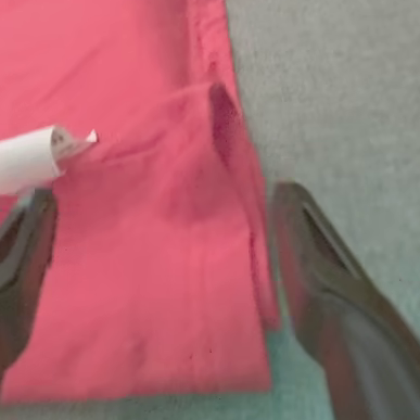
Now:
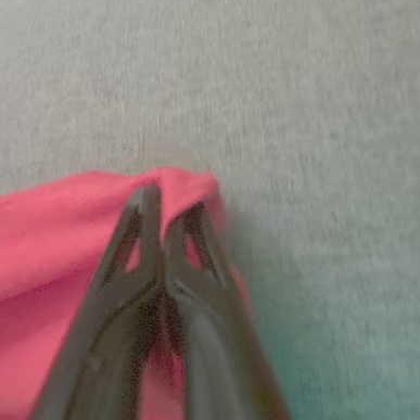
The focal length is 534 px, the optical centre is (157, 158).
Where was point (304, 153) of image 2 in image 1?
[312, 67]
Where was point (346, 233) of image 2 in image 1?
[355, 120]
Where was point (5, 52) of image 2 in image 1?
[17, 15]
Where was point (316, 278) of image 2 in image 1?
[328, 153]
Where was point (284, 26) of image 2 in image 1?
out of view
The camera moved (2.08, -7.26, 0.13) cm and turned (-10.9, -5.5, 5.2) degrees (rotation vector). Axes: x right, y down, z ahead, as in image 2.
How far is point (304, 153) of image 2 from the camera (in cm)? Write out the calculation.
Match in image 1: (312, 67)
Lens distortion: small
With the camera's turn undone = (312, 67) rotated by (10.9, 5.5, -5.2) degrees = (365, -65)
Parallax in y = -65 - 153 = -218 px
Pixels from centre = -65 - 158 = -223 px
Depth = (focal length * move down - pixels from centre * move ahead) / parallax = (534 * (-7.26) - (-223) * 0.13) / (-218) = (-3876.84 - (-28.99)) / (-218) = -3847.85 / (-218) = 17.7 cm
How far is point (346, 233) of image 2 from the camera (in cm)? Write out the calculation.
Match in image 1: (355, 120)
Lens distortion: small
With the camera's turn undone = (355, 120) rotated by (10.9, 5.5, -5.2) degrees = (415, -11)
Parallax in y = -11 - 233 = -244 px
Pixels from centre = -11 - 158 = -169 px
Depth = (focal length * move down - pixels from centre * move ahead) / parallax = (534 * (-7.26) - (-169) * 0.13) / (-244) = (-3876.84 - (-21.97)) / (-244) = -3854.87 / (-244) = 15.8 cm
